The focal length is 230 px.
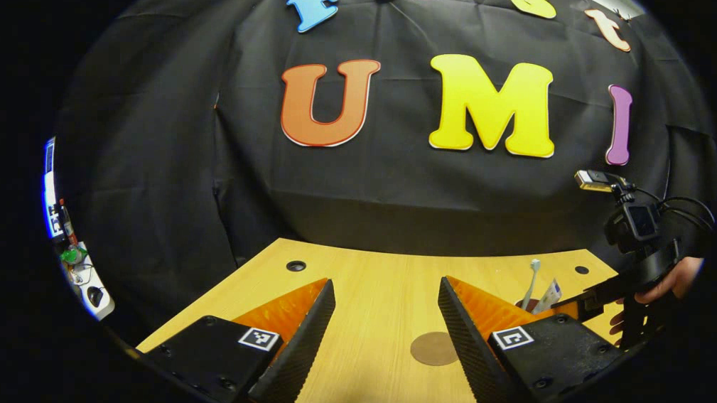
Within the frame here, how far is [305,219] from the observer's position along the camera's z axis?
0.661m

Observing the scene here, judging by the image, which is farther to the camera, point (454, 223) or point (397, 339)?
point (454, 223)

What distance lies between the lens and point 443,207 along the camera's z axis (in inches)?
21.97

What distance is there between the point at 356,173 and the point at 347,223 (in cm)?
16.2

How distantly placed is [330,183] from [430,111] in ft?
1.097

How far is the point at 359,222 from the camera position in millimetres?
625

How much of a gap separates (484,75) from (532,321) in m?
0.601

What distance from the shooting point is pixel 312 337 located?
0.093m

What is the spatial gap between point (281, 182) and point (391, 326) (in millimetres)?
514

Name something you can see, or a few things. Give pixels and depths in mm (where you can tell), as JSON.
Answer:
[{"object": "coaster", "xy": [434, 348], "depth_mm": 289}, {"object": "toothbrush", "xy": [535, 269]}]

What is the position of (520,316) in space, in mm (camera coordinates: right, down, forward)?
(74, 65, 75)

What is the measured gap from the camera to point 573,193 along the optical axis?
17.15 inches

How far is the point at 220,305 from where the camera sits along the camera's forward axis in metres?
0.354

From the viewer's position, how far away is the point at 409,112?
50.8cm

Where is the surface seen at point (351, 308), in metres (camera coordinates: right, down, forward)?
(-0.021, 0.240, 0.405)

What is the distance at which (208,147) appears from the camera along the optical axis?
0.610m

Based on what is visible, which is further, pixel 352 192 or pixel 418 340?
pixel 352 192

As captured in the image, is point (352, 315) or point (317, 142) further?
point (317, 142)
